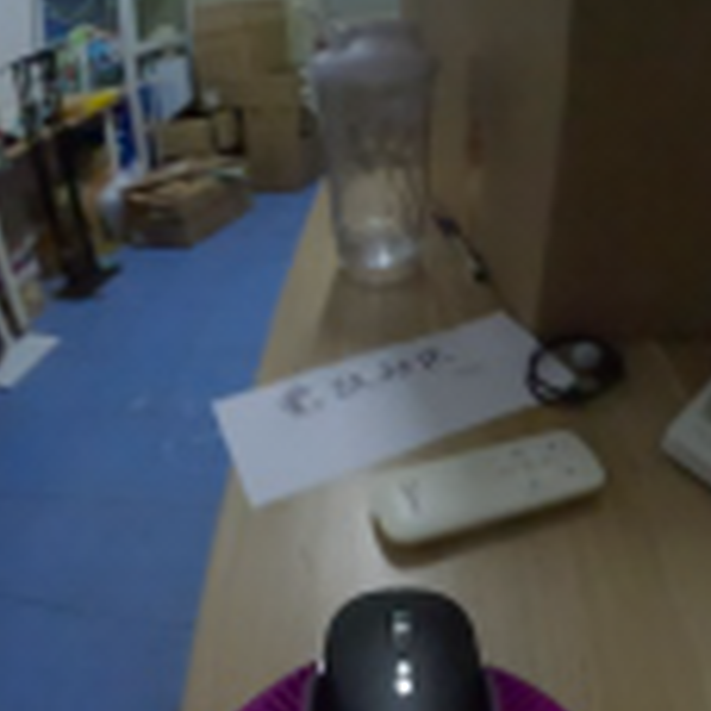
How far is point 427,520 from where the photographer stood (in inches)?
9.25

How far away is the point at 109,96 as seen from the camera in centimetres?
237.6

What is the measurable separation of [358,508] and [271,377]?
12.3 cm

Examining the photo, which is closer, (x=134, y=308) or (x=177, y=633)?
(x=177, y=633)

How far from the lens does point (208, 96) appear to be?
9.056 ft

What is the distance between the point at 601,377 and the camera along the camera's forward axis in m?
0.323

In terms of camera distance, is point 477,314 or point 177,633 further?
point 177,633

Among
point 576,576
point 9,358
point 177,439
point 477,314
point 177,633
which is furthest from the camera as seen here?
point 9,358

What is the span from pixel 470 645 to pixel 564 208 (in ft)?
0.857

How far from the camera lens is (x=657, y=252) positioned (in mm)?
324

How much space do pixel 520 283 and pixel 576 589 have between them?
226 mm

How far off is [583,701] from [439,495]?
0.115 meters

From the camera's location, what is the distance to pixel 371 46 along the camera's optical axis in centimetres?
34.0

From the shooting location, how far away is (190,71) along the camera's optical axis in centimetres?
275.7

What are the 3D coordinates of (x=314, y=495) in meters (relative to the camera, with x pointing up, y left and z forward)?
(-0.070, 0.021, 0.268)

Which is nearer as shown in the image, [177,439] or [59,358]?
[177,439]

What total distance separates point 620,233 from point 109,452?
1.347m

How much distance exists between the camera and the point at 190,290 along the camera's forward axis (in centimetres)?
203.8

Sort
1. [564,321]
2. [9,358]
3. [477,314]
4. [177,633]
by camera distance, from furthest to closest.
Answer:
[9,358]
[177,633]
[477,314]
[564,321]

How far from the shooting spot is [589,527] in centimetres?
24.0

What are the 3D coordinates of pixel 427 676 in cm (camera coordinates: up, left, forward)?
(-8.2, -1.8, 12.2)

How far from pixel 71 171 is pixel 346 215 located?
216.7cm

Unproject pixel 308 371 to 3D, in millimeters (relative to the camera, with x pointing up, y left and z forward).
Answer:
(-9, 30, 354)
